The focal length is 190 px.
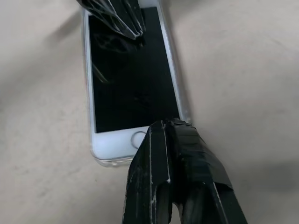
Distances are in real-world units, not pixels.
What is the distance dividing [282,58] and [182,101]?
62 mm

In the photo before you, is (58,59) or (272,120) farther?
(58,59)

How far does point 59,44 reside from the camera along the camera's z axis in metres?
0.131

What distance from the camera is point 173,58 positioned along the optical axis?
0.370ft

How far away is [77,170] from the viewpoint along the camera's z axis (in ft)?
0.347

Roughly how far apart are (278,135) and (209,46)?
63mm

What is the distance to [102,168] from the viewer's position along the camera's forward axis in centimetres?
10.4

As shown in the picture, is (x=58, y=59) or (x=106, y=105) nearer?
(x=106, y=105)

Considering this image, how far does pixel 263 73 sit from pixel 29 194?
5.97 inches

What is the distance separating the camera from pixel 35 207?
0.341 ft

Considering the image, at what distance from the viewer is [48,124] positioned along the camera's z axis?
117mm

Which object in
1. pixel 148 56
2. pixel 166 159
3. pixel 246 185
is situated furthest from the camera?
pixel 148 56

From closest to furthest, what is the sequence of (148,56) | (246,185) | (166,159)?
(166,159)
(246,185)
(148,56)

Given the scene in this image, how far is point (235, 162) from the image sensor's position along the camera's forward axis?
0.308ft

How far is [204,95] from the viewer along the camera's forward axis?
10.6 centimetres

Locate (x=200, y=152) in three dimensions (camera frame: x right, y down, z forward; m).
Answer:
(0.019, 0.014, 0.064)

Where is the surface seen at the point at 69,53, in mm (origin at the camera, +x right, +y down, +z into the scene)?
(-54, -40, 127)

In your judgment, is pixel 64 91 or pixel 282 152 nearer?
pixel 282 152

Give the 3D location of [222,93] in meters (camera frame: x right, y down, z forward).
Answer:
(0.043, -0.010, 0.104)

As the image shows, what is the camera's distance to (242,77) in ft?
0.344

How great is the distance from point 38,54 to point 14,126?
0.053m

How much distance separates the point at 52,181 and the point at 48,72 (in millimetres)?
72

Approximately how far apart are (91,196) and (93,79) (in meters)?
0.067
